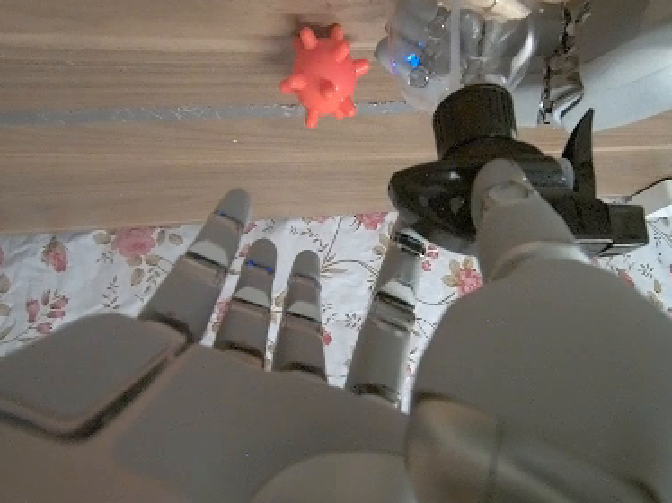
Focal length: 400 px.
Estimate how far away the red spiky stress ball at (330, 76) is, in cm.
30.0
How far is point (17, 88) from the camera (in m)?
0.322
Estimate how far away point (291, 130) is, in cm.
42.4
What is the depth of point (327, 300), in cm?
64.8
